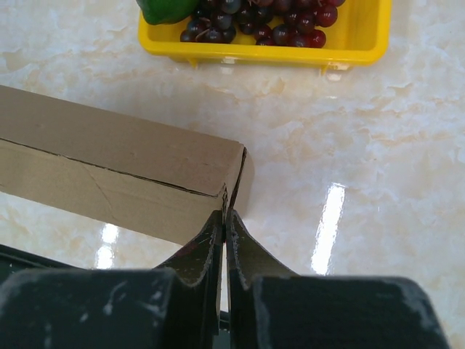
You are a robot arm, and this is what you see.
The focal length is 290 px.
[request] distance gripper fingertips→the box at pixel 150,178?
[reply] Distance is 1.7 in.
